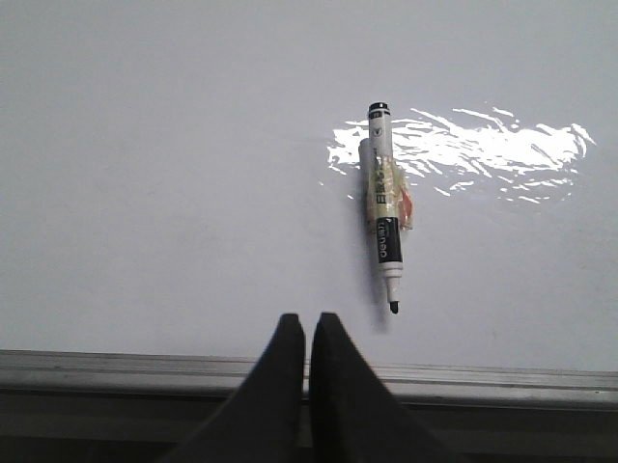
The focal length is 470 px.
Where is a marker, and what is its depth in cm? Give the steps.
Pixel: (380, 135)
Opposite edges: (378, 102), (393, 313)
Span in pixels = √((393 − 378)² + (313 − 102)²) = 212 px
Real span ≈ 13.5 cm
Depth = focal length × real span ÷ span in pixels = 470 × 13.5 ÷ 212 = 29.9 cm
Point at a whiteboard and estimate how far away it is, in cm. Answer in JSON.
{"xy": [181, 187], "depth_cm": 31.8}
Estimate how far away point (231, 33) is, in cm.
36.3
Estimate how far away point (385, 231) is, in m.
0.288
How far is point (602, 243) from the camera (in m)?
0.316
